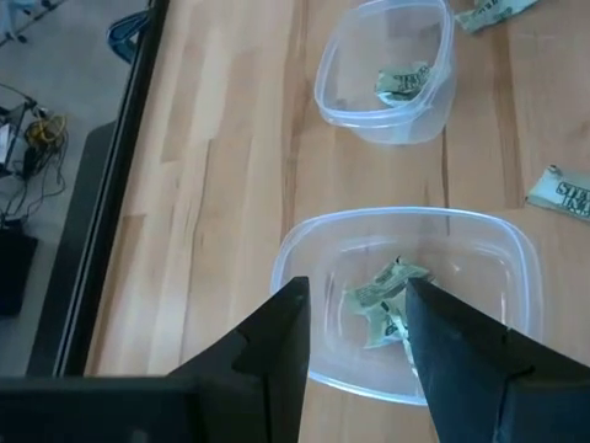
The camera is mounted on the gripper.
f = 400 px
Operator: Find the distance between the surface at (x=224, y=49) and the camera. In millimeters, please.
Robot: 437 mm or so.
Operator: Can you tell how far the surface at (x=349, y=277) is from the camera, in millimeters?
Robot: That's 267 mm.
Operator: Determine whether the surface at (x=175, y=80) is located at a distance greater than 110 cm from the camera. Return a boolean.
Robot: false
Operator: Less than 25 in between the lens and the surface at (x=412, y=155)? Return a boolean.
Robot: true
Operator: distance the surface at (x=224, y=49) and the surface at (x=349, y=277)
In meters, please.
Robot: About 0.303 m apart.
